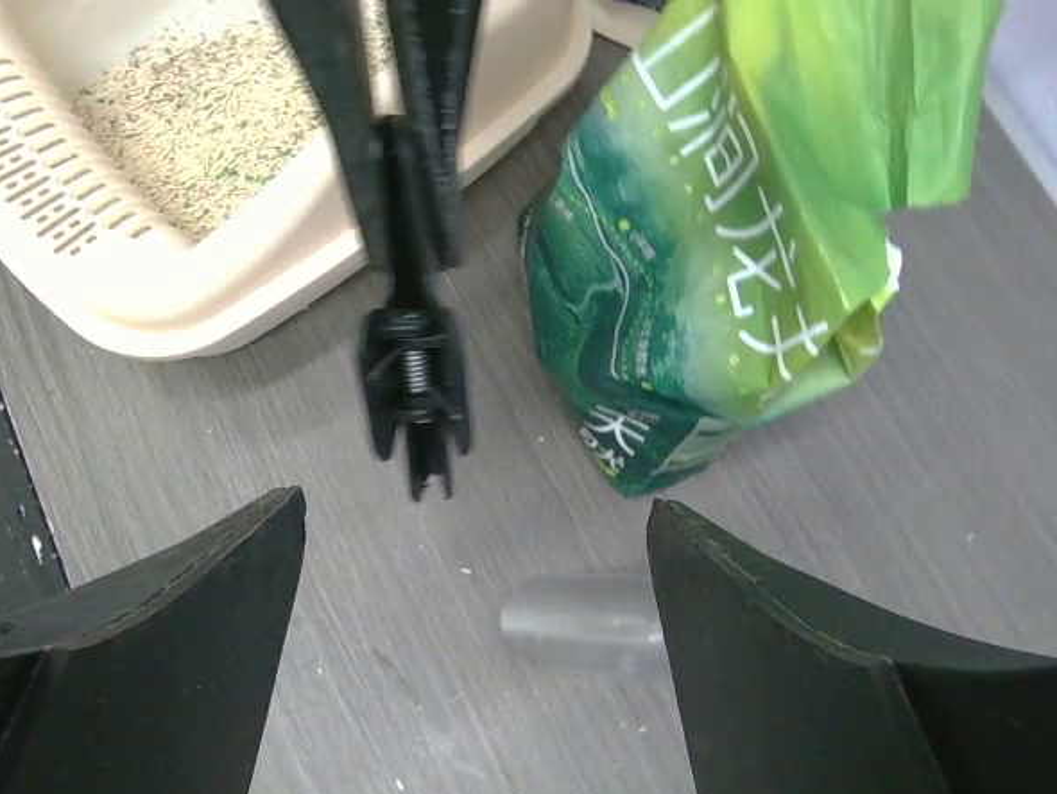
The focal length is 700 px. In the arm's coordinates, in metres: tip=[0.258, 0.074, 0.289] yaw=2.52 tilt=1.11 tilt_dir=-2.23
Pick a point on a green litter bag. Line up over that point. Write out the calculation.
Green litter bag: at (712, 264)
Spot straight below the gripper: (445, 569)
Gap right in the picture ≈ 0.110 m
Gap up in the picture ≈ 0.125 m
Picture right, in the arm's axes = (cos(yaw), sin(yaw)) = (cos(2.52), sin(2.52)) = (-0.813, 0.582)
Picture up, in the arm's axes = (-sin(yaw), cos(yaw)) = (-0.582, -0.813)
Move = gap right × picture right + gap up × picture up = 0.110 × (-0.813, 0.582) + 0.125 × (-0.582, -0.813) = (-0.162, -0.038) m
Goal = tip + move = (0.258, 0.074) + (-0.162, -0.038) = (0.096, 0.036) m
Distance to move = √((-0.162)² + (-0.038)²) = 0.166 m
Lined up before moving (within 0.02 m)? 0.166 ≥ 0.02, so no
